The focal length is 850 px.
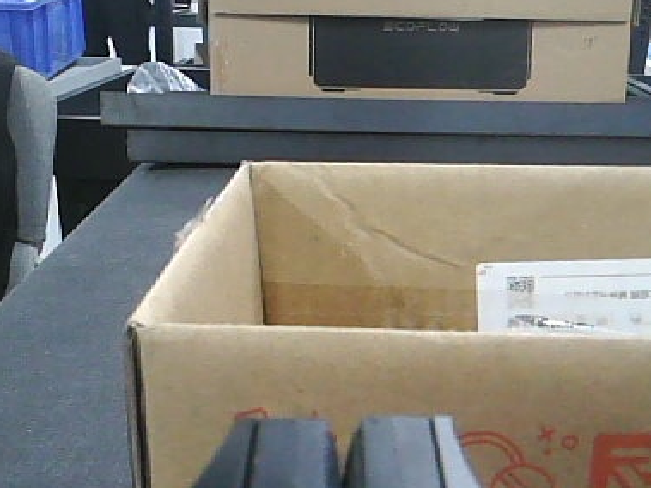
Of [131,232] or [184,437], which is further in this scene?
[131,232]

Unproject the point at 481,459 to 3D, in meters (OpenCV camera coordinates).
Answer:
(0.041, 0.057, 0.225)

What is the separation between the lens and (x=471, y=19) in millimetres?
928

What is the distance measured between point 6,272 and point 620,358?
103.6cm

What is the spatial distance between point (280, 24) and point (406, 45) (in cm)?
14.0

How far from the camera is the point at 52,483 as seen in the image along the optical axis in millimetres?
389

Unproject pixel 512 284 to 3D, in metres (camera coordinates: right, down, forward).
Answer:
(0.073, 0.016, 0.332)

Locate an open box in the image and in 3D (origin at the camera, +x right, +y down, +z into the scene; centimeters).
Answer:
(485, 442), at (4.1, 5.1, 21.9)

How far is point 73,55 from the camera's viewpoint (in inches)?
66.56

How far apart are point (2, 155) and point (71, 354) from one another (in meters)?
0.653

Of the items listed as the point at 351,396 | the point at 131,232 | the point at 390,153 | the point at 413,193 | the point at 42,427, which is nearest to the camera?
the point at 351,396

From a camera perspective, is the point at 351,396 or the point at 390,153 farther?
the point at 390,153

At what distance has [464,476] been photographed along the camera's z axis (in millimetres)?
90

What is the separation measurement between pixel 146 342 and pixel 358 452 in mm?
111

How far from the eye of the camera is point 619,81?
0.951 m

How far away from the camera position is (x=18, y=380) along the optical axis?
488 millimetres

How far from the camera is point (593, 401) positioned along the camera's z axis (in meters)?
0.202

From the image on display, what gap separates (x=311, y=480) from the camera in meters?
0.088
